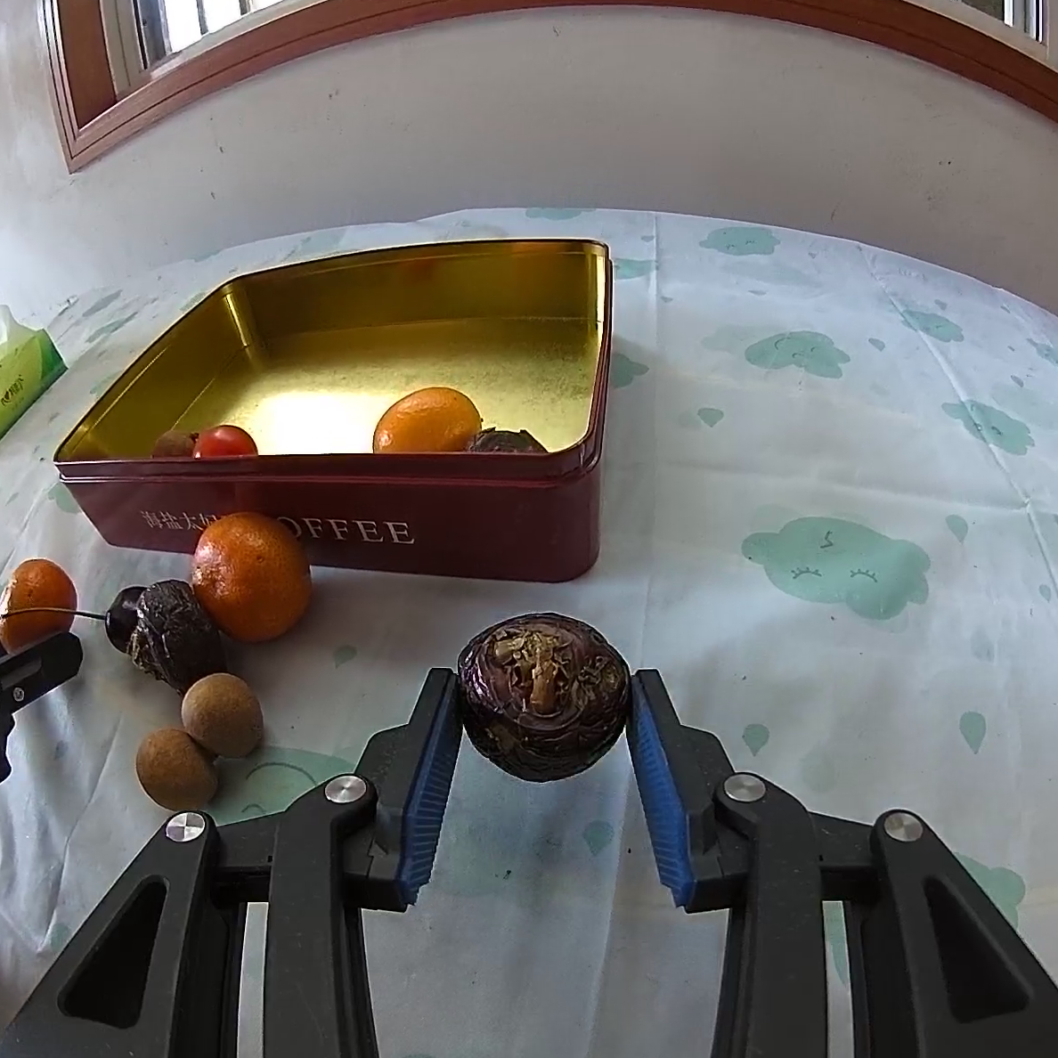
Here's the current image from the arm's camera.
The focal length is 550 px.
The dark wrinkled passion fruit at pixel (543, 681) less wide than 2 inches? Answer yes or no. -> yes
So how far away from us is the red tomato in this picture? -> 8 inches
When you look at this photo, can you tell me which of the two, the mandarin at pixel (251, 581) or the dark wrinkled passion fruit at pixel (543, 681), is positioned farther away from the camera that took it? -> the mandarin
